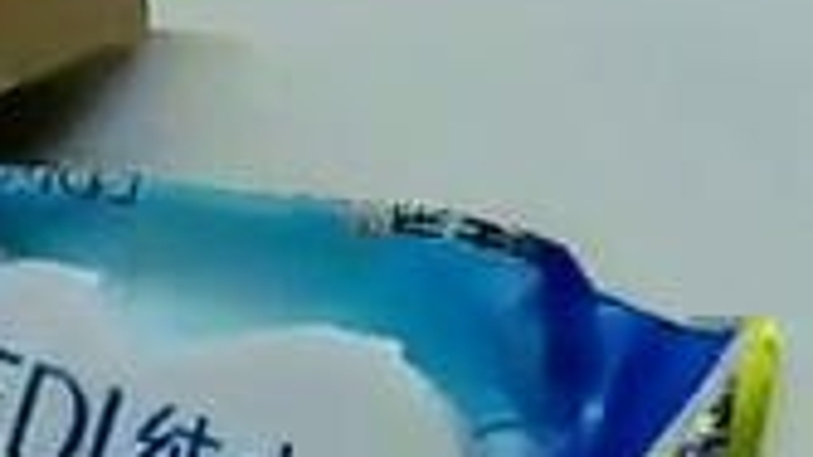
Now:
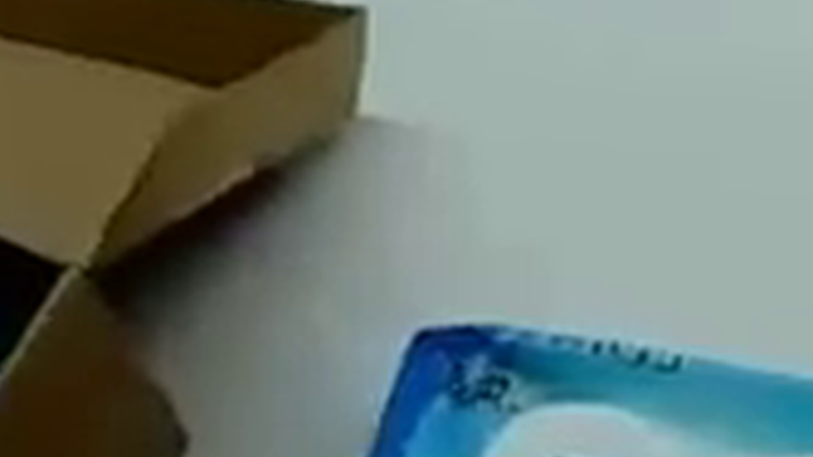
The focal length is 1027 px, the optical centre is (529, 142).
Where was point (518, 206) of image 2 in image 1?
[311, 106]
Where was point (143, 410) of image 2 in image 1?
out of view
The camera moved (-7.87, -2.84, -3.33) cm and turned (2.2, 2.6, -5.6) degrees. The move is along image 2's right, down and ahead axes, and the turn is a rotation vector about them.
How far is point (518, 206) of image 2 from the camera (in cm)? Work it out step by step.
In image 1: (311, 106)
Lens distortion: small
Corrected for the turn = (311, 106) rotated by (-2.2, -2.6, 5.6) degrees = (265, 122)
Shift in x = 265 - 518 = -253 px
Pixels from centre = 265 - 529 = -264 px
Depth = (focal length · move right - pixels from centre · move ahead) / shift = (1027 · (-7.87) - (-264) · (-3.33)) / (-253) = (-8082.49 - 879.12) / (-253) = -8961.61 / (-253) = 35.4 cm
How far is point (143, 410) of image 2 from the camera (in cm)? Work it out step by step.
In image 1: out of view, so can't triangulate
Estimated depth ≈ 26.0 cm
